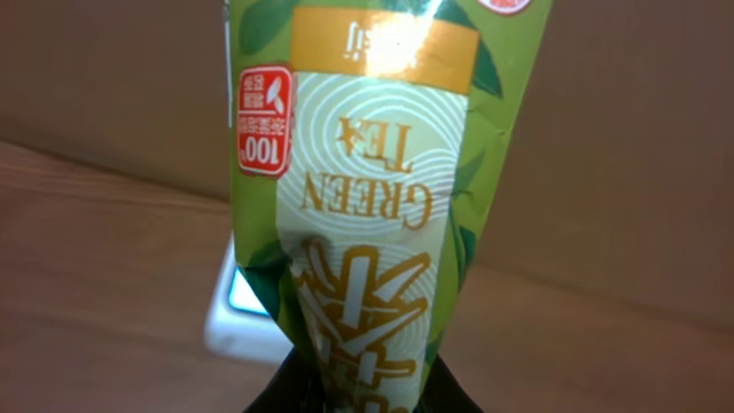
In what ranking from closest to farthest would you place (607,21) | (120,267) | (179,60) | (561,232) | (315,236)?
(315,236), (607,21), (179,60), (120,267), (561,232)

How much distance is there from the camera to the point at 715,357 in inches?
17.67

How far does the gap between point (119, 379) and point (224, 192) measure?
0.215 metres

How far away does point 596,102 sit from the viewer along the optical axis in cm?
27.8

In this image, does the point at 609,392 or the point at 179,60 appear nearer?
the point at 179,60

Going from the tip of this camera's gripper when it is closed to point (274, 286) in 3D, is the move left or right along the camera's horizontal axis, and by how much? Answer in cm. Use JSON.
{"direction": "left", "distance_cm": 1.7}

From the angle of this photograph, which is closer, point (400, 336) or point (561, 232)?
point (400, 336)

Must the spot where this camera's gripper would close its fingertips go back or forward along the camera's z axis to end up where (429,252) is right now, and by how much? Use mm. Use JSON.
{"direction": "back", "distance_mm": 34}

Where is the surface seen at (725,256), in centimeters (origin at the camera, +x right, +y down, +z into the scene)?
(40.0, 5.7, 40.9)

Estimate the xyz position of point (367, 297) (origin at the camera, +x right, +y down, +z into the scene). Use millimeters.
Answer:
(1, 15, 60)

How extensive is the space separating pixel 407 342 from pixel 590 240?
1.445 ft

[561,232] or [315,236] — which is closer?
[315,236]

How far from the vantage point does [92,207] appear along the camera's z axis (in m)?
0.424

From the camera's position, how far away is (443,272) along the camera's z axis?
64 mm

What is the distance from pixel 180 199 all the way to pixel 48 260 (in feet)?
0.462

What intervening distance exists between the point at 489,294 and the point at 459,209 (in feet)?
1.374

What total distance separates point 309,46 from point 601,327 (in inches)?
20.38

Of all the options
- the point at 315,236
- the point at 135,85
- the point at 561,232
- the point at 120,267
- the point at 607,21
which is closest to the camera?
the point at 315,236

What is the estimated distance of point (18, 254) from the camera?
0.383 meters

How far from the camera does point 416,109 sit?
57mm

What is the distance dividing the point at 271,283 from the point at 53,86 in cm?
42.8

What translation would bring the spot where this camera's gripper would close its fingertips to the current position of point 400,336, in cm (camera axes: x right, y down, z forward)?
(0.6, -1.3, -3.3)

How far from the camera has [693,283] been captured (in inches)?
17.92

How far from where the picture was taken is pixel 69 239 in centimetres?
39.9

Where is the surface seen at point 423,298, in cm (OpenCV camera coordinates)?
(1.0, 1.6, 6.2)

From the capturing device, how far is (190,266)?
1.329ft

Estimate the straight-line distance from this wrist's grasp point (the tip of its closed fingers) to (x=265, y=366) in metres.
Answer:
0.312
